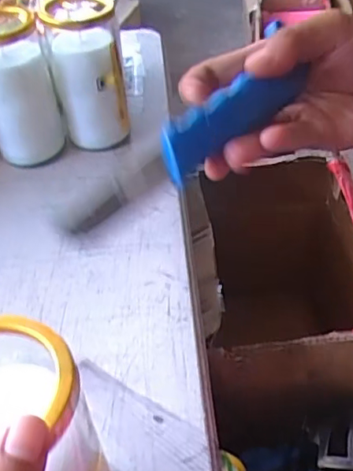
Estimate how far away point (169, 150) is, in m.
0.261
